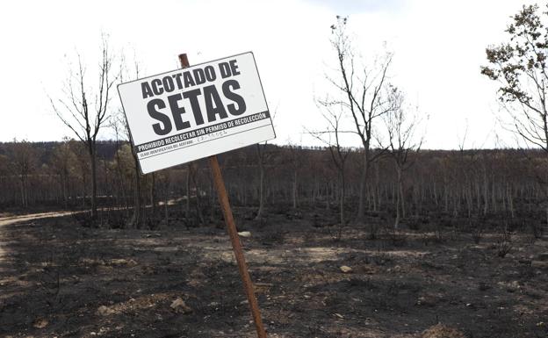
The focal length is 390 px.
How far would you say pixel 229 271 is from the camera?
873 centimetres

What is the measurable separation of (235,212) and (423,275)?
22.2 meters

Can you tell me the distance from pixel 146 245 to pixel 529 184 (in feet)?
161

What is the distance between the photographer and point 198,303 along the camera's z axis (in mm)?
6523

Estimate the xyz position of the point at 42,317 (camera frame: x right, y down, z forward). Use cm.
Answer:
(-340, 218, 579)

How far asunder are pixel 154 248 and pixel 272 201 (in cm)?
3312

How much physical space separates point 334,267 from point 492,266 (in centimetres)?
363

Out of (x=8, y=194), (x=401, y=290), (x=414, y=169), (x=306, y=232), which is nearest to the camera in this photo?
(x=401, y=290)

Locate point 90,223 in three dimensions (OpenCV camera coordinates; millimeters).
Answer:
(-9179, 2730, 19750)

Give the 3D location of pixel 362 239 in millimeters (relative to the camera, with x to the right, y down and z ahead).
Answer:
(3089, 2459, 13789)

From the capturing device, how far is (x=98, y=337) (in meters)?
5.11

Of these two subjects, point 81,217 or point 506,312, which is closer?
point 506,312

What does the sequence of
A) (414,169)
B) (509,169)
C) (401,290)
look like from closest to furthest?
(401,290)
(509,169)
(414,169)

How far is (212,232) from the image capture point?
16.8 meters

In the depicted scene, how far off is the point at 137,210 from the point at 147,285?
12.7m

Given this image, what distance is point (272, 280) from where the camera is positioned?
7.91 meters

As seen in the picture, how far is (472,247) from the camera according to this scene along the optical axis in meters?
11.4

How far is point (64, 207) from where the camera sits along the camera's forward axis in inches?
1558

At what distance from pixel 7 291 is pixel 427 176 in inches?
1944

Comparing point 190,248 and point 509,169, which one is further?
point 509,169

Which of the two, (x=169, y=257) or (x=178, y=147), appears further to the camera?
(x=169, y=257)

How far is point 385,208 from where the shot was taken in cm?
3575

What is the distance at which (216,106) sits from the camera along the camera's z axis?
276 centimetres
